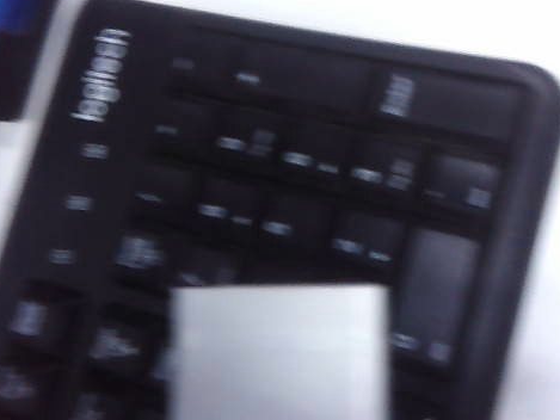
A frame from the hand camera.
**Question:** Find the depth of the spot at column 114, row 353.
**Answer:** 15.0 centimeters

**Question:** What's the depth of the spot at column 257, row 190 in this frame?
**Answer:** 14.5 centimeters

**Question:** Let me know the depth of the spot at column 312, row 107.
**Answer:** 14.4 centimeters

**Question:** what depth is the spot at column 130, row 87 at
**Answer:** 16.0 centimeters

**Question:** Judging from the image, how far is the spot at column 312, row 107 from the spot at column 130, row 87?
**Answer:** 5.5 centimeters

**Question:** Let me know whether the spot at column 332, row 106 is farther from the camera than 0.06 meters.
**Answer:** yep

